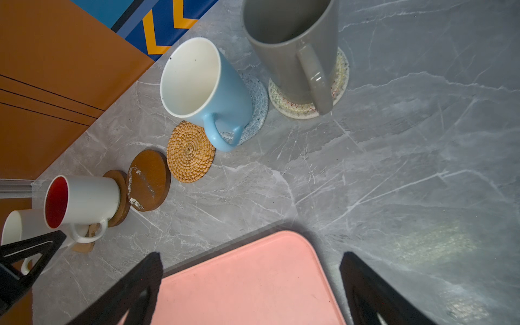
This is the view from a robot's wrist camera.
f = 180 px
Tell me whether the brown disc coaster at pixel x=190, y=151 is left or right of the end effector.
Left.

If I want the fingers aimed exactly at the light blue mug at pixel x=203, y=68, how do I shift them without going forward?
60 mm left; 78 mm up.

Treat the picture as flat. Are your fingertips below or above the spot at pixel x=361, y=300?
Above.

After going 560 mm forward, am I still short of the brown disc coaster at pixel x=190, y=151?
No.

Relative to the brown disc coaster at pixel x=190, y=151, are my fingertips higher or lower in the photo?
Lower.

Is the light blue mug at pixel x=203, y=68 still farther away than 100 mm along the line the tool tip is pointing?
Yes.

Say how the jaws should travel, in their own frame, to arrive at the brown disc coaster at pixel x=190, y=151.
106 mm left; 47 mm down; 227 mm forward.

